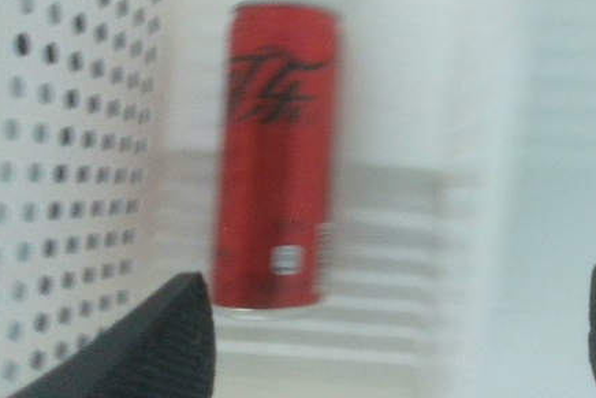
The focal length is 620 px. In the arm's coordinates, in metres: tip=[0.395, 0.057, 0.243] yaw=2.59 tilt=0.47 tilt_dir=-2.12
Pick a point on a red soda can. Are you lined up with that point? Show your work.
Red soda can: pixel (283, 63)
Going straight down, the gripper lands at: (402, 250)
Gap right in the image ≈ -0.048 m
Gap up in the image ≈ 0.084 m
Image right, in the arm's axes = (cos(yaw), sin(yaw)) = (cos(2.59), sin(2.59)) = (-0.852, 0.524)
Image up, in the arm's axes = (-sin(yaw), cos(yaw)) = (-0.524, -0.852)
Move = gap right × image right + gap up × image up = -0.048 × (-0.852, 0.524) + 0.084 × (-0.524, -0.852) = (-0.003, -0.097) m
New position = tip + move = (0.395, 0.057) + (-0.003, -0.097) = (0.392, -0.040) m
Length of the move = √((-0.003)² + (-0.097)²) = 0.097 m
Lined up (within 0.02 m)? 0.097 ≥ 0.02, so no
